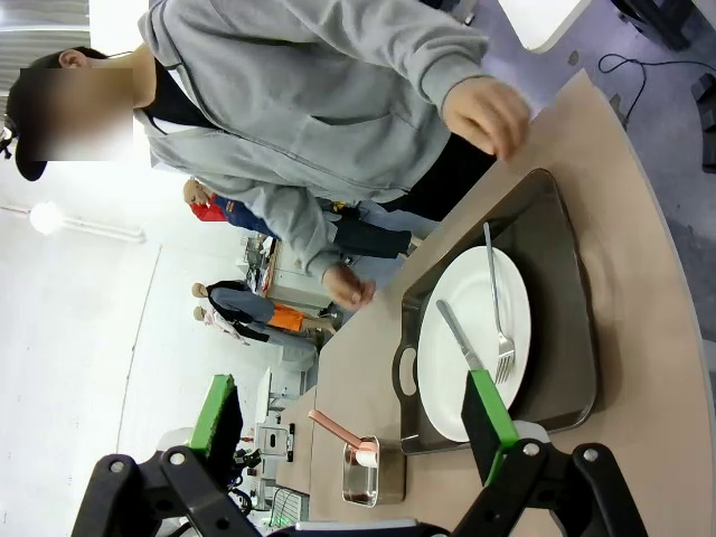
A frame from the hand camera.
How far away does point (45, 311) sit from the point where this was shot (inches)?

171.5 in

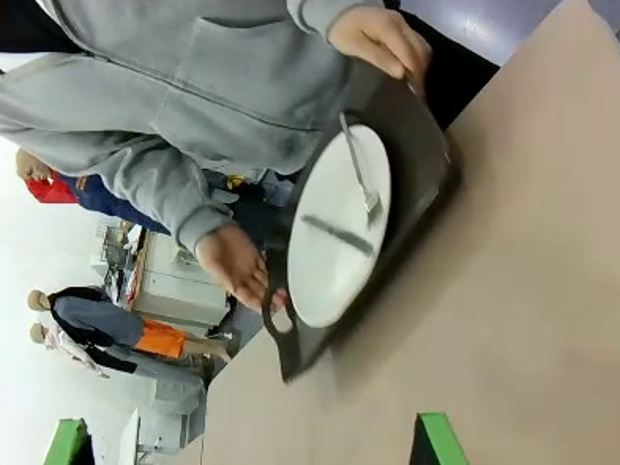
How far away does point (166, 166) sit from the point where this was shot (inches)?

34.5 in

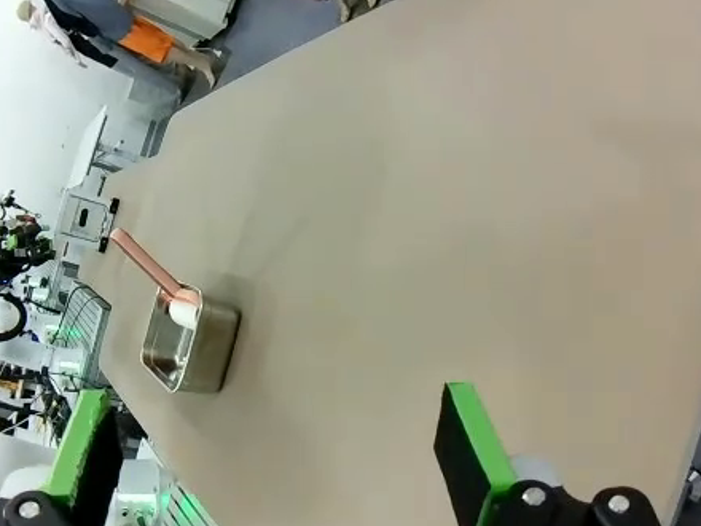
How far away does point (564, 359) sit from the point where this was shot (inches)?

12.6 in

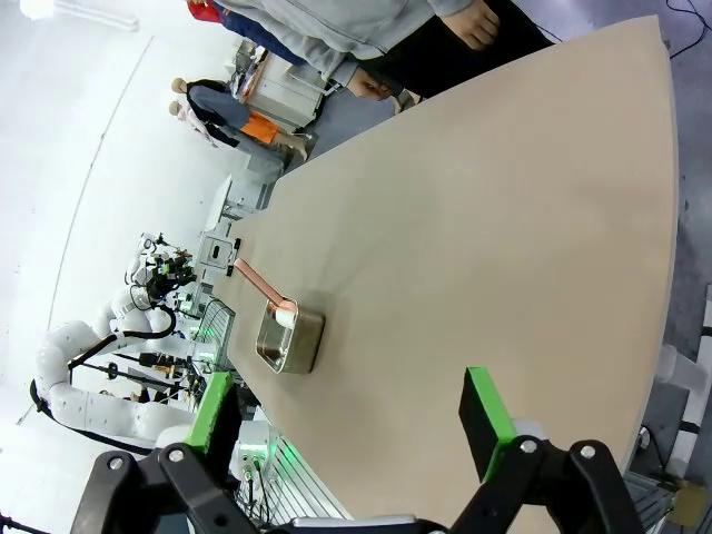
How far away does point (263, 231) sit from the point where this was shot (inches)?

48.7 in

